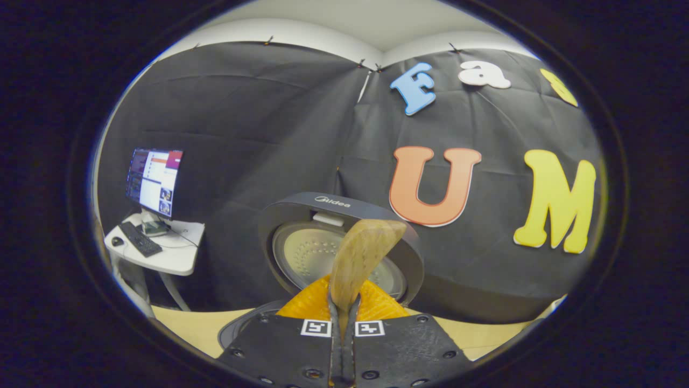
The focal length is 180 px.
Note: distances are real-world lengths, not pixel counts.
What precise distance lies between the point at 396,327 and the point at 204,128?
126.4cm

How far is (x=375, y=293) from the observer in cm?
10.5

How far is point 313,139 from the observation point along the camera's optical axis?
2.796 ft

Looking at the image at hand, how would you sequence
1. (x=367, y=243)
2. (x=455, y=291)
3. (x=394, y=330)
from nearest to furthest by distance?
(x=394, y=330) → (x=367, y=243) → (x=455, y=291)

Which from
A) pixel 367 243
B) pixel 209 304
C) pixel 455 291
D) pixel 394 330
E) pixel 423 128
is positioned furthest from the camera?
pixel 209 304

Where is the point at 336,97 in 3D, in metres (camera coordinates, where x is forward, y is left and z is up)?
(0.855, 0.024, 0.763)

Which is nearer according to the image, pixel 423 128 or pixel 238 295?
pixel 423 128

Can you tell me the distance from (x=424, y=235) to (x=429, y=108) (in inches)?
22.95

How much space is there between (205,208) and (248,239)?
33.6 centimetres

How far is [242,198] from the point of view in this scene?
0.846 meters

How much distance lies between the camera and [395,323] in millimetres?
65

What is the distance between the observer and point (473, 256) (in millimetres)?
395

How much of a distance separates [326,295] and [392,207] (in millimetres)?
592

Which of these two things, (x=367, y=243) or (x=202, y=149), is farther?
(x=202, y=149)

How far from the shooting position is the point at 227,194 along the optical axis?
871mm

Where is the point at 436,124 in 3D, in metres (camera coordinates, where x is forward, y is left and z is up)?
(0.536, -0.367, 0.374)

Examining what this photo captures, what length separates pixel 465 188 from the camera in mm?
449

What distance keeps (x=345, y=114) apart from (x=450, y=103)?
1.965ft

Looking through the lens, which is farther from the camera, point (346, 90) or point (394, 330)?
point (346, 90)

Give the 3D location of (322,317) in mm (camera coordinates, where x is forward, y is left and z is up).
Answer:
(80, 10, -67)

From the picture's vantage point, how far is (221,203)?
0.859m

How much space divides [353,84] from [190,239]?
142.9 centimetres

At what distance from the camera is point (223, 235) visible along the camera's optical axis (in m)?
0.865
